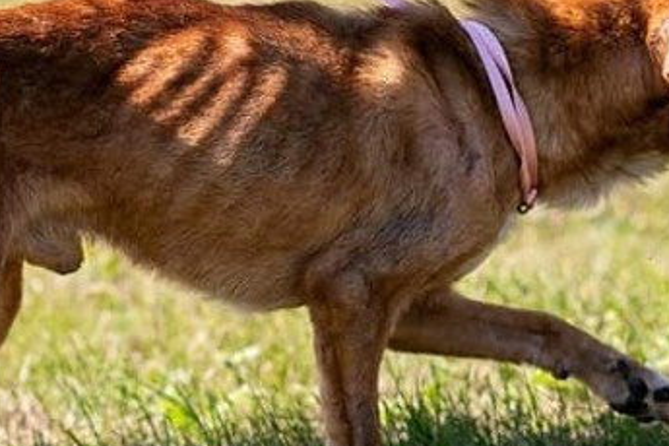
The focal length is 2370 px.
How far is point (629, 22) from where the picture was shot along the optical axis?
5.13 meters

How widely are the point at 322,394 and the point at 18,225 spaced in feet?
2.59

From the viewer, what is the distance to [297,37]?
195 inches

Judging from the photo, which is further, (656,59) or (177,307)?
(177,307)

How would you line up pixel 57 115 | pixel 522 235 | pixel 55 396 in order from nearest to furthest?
pixel 57 115
pixel 55 396
pixel 522 235

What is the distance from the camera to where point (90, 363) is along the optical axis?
600cm

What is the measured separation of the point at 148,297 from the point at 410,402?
142 cm

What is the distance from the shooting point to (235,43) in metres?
4.85

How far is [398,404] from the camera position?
549cm

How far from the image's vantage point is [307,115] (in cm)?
482

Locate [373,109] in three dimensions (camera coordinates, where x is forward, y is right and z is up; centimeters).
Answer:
(485, 8, 23)

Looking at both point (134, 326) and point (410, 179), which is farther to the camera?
point (134, 326)

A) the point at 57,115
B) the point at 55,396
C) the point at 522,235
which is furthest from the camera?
the point at 522,235

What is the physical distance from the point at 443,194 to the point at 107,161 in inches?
27.4

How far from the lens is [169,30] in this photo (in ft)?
15.9

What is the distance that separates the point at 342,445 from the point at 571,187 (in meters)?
0.77

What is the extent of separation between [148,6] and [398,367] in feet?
4.96

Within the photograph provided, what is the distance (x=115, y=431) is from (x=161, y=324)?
3.02 ft

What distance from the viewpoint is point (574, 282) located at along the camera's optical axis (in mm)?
6648

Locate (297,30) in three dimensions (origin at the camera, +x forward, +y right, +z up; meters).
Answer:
(4.98, -0.08, 0.40)

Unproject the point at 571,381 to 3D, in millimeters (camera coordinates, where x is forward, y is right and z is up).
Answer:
(5736, 568, -379)

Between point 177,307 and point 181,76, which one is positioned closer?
point 181,76

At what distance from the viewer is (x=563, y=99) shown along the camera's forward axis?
5.07 metres
